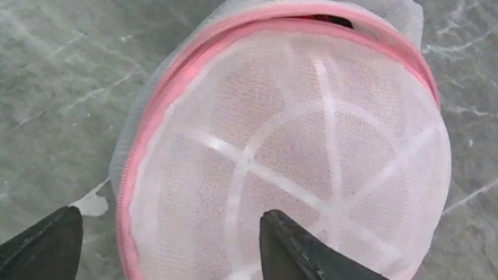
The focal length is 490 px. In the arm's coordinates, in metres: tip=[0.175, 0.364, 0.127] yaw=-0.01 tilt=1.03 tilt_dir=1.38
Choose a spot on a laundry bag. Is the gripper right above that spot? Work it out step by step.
Laundry bag: at (285, 121)
Where the gripper would land: (145, 220)
Offset right in the image ≈ 0.051 m
Offset up in the image ≈ 0.038 m
Image right, in the arm's axes = (cos(yaw), sin(yaw)) = (cos(-0.01), sin(-0.01)) = (1.000, -0.010)
Image up, in the arm's axes = (-sin(yaw), cos(yaw)) = (0.010, 1.000)
Move = offset right * image right + offset up * image up = 0.051 * (1.000, -0.010) + 0.038 * (0.010, 1.000) = (0.051, 0.037) m
New position = tip + move = (0.175, 0.364) + (0.051, 0.037) = (0.226, 0.401) m
Distance to move = sqrt(0.051^2 + 0.037^2) = 0.063 m
Lined up (within 0.02 m)? 0.063 >= 0.02, so no
